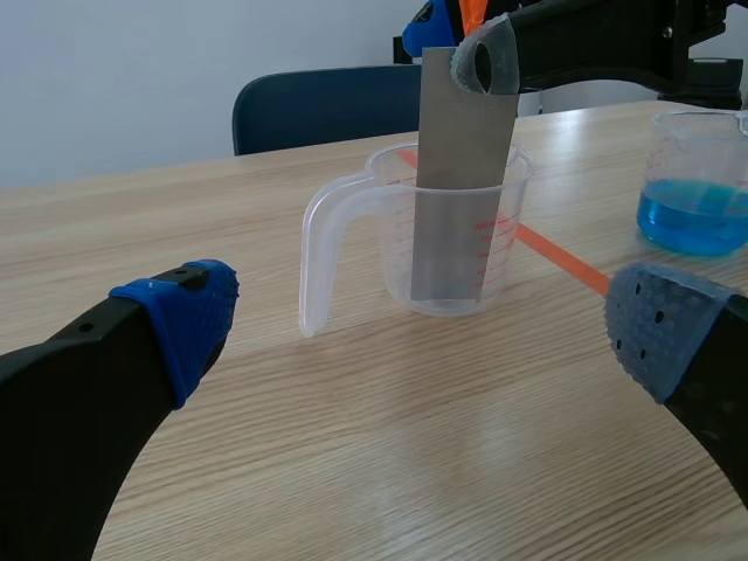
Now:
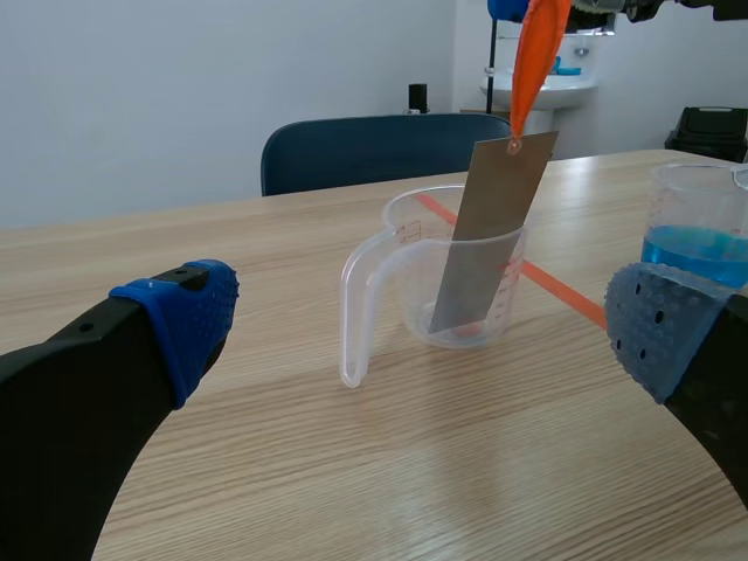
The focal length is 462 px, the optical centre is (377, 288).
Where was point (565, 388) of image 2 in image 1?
[555, 358]
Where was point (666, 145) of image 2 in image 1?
[660, 98]
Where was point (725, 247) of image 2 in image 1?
[726, 201]
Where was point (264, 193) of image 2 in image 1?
[237, 152]
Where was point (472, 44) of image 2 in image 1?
out of view
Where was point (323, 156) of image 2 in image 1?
[299, 111]
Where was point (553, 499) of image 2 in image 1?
[542, 484]
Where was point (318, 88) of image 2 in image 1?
[297, 40]
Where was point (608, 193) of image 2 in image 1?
[601, 147]
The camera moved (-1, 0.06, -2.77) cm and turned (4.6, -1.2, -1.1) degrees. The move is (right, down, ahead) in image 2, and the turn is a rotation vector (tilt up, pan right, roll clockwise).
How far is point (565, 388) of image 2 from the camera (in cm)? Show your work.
In image 1: (555, 358)
Lens distortion: small
With the camera's turn undone = (555, 358) rotated by (-4.6, 1.2, 1.1) degrees = (567, 401)
Shift in y = 401 - 388 = 13 px
Pixels from centre = 401 - 288 = 113 px
Depth = (focal length × move down - pixels from centre × move ahead) / shift = (462 × 0.06 - 113 × (-2.77)) / 13 = (27.72 - (-313.01)) / 13 = 340.73 / 13 = 26.2 cm
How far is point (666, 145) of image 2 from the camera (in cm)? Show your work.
In image 1: (660, 98)
Lens distortion: small
With the camera's turn undone = (660, 98) rotated by (-4.6, 1.2, 1.1) degrees = (668, 143)
Shift in x = 668 - 666 = 2 px, too small to triangulate
Depth by eye ≈ 228.3 cm
